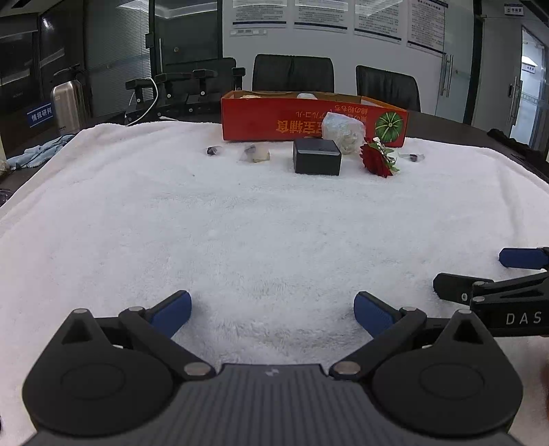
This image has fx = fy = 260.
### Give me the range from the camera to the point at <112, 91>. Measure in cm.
255

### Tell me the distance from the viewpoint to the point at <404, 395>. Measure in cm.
4

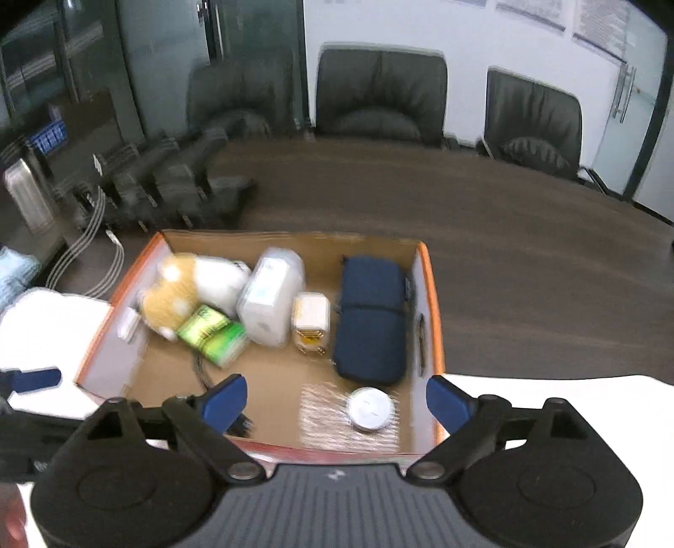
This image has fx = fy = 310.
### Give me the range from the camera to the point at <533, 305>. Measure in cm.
36

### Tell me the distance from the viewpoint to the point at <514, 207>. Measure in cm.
51

